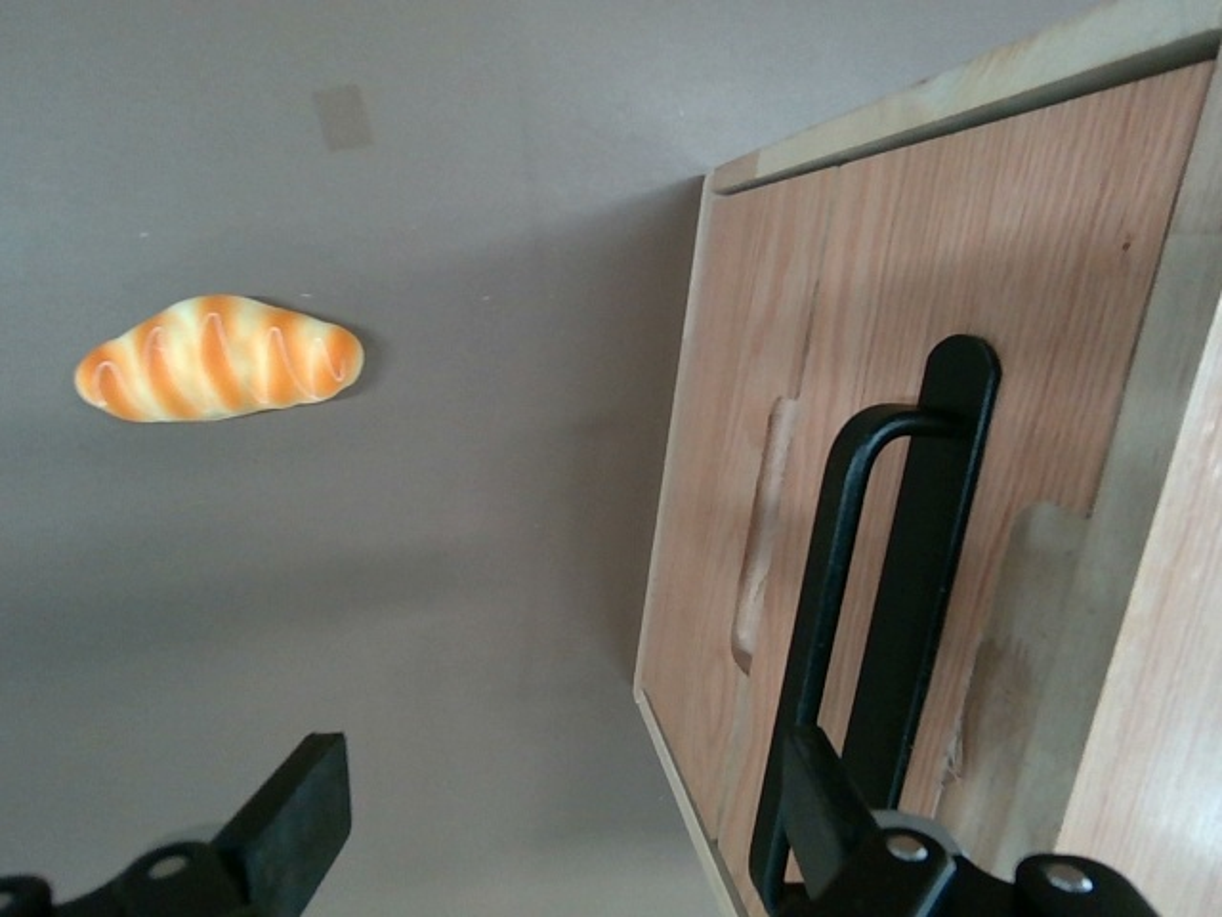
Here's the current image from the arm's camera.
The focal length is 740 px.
Q1. From the camera's view, is it untrue that the bread roll @ (222, 360) is not to the right of the handle @ (888, 631)?
A1. No.

Q2. Considering only the bread roll @ (222, 360) and the handle @ (888, 631), is the bread roll @ (222, 360) in the foreground or the background?
A2. The background.

Q3. Dragging the mouse pointer from the bread roll @ (222, 360) to the handle @ (888, 631) in this image, which way would it move, right or left?
A3. Right.

Q4. Imagine walking toward the camera from a point far beyond both objects along its line of sight. Which would you reach first, the bread roll @ (222, 360) or the handle @ (888, 631)?
A4. The bread roll.

